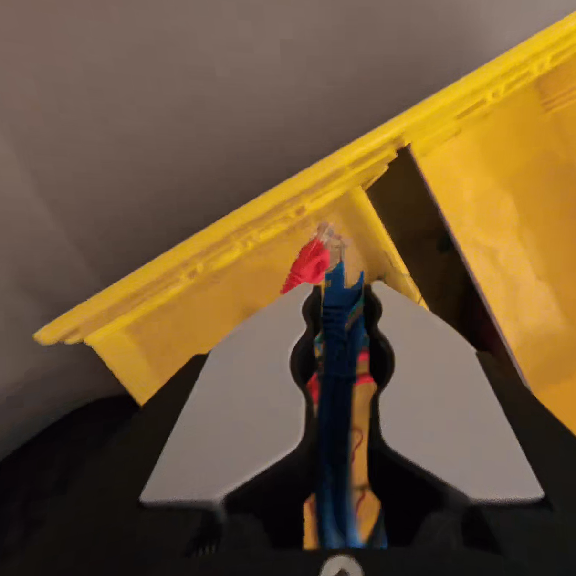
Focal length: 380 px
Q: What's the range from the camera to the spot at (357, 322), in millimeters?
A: The camera is 130 mm from the spot at (357, 322).
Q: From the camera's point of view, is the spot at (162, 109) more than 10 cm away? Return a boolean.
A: True
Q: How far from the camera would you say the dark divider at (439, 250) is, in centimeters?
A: About 16.4 cm.
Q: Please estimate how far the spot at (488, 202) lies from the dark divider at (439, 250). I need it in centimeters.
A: My estimate is 9.5 cm.
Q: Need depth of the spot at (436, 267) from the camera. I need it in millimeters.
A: Close to 178 mm.
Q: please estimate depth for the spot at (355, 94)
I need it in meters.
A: The spot at (355, 94) sits about 0.226 m away.
